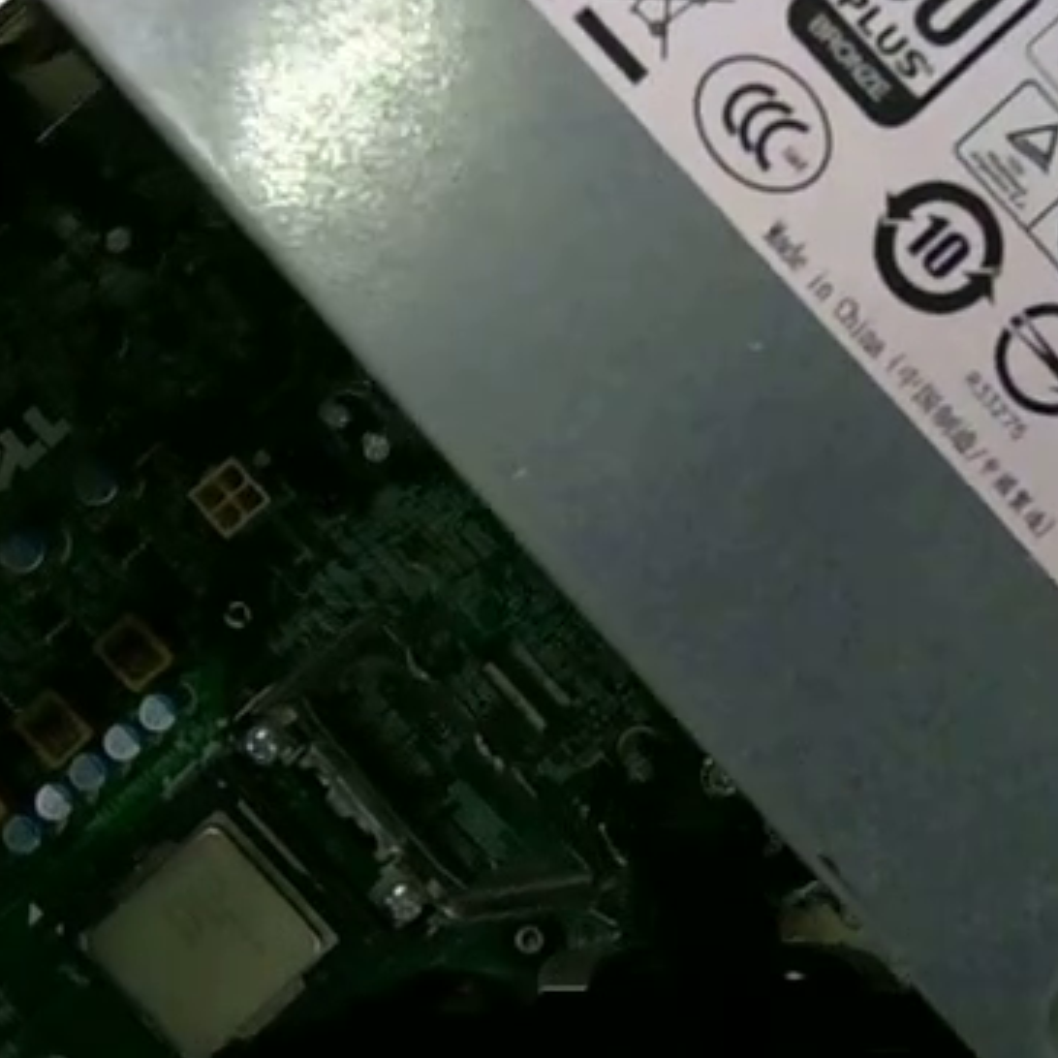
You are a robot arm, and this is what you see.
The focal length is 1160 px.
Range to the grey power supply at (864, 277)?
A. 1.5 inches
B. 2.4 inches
B.
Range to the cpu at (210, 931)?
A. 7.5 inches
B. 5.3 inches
A.
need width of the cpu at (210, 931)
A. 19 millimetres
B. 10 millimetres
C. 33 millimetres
C.
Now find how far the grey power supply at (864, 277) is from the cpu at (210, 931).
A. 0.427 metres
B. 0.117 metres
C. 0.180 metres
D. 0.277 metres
C.
